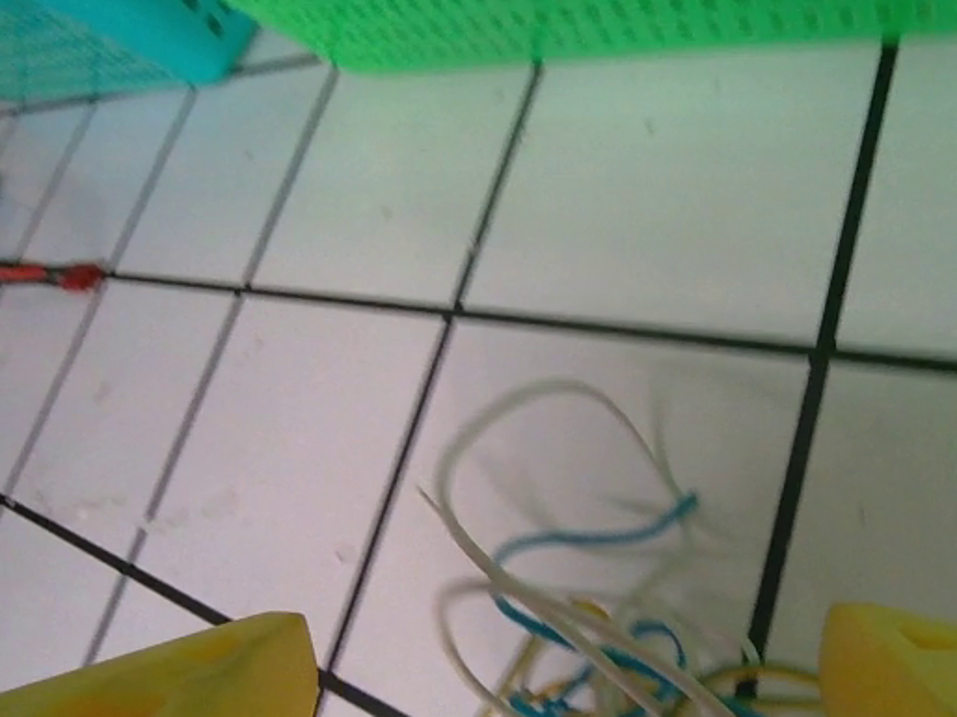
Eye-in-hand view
Q: What's the vertical direction in the image for the gripper to approach the teal basket @ (36, 34)?
A: up
Q: Which way along the left-right axis of the frame is the teal basket @ (36, 34) from the hand?
A: left
